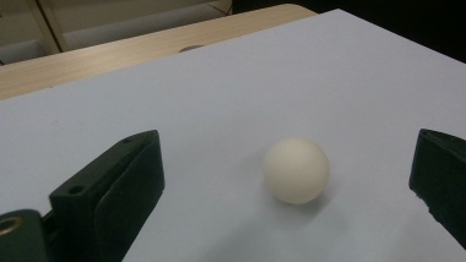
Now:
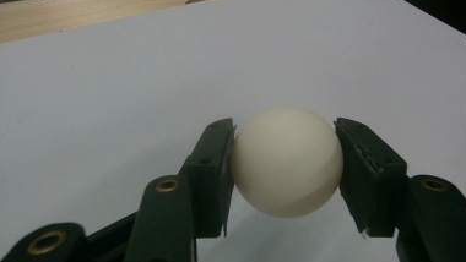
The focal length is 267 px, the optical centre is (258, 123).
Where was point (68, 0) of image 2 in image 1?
[70, 57]
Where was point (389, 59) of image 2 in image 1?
[382, 92]
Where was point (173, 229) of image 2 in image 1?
on the gripper
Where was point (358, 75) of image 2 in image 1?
[350, 110]
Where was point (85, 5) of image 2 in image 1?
[85, 60]
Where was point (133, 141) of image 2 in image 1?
hidden
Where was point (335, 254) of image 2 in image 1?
out of view
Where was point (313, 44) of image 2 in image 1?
[303, 82]
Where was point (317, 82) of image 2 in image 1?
[306, 120]
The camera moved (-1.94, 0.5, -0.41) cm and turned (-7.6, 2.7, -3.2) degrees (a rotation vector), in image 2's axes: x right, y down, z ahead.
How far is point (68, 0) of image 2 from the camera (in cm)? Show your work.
In image 1: (70, 57)
Lens distortion: small
With the camera's turn undone = (70, 57) rotated by (7.6, -2.7, 3.2) degrees = (46, 3)
Shift in x = 46 − 68 = -22 px
Pixels from centre = 46 − 258 = -212 px
Depth = (focal length × move right − pixels from centre × move ahead) / shift = (267 × (-1.94) − (-212) × (-0.41)) / (-22) = (-517.98 − 86.92) / (-22) = -604.9 / (-22) = 27.5 cm
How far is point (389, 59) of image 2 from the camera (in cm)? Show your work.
In image 1: (382, 92)
Lens distortion: small
With the camera's turn undone = (382, 92) rotated by (7.6, -2.7, 3.2) degrees = (372, 63)
Shift in x = 372 − 389 = -17 px
Pixels from centre = 372 − 258 = 114 px
Depth = (focal length × move right − pixels from centre × move ahead) / shift = (267 × (-1.94) − 114 × (-0.41)) / (-17) = (-517.98 − (-46.74)) / (-17) = -471.24 / (-17) = 27.7 cm
